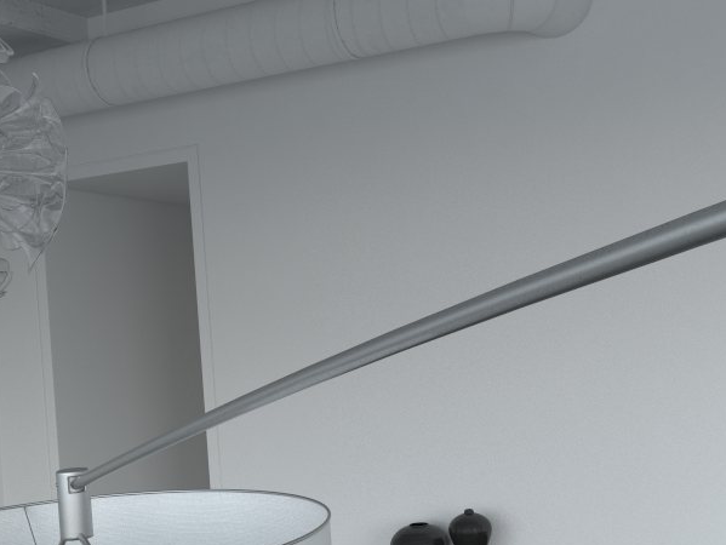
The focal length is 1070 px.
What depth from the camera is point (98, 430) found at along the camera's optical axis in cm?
579

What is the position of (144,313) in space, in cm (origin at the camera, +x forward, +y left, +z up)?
(622, 126, -24)

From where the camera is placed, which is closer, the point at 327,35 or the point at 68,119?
the point at 327,35

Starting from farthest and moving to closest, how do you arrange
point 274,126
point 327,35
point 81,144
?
point 81,144
point 274,126
point 327,35

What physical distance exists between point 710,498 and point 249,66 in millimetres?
2520

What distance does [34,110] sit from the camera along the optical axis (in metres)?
1.92

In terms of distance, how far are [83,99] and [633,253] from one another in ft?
16.0

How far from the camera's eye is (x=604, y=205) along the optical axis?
4.18 metres

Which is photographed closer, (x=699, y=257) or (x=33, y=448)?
(x=699, y=257)

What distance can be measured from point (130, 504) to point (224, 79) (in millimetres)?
3686

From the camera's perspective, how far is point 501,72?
439 centimetres

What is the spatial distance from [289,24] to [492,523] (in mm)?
2190

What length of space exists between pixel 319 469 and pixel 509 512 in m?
0.91

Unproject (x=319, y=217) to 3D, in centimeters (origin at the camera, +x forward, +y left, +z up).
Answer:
(478, 19, 24)

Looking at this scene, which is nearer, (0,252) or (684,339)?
(684,339)

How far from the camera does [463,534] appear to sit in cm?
413

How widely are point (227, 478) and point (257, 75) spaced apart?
73.2 inches

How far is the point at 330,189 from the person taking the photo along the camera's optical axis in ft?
15.6

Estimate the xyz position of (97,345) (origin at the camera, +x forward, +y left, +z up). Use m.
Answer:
(5.85, 1.44, -0.40)

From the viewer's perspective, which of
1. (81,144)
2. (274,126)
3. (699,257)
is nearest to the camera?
(699,257)

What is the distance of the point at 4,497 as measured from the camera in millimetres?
5689

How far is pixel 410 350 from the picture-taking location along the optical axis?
15.0 ft

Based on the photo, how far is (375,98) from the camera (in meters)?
4.66
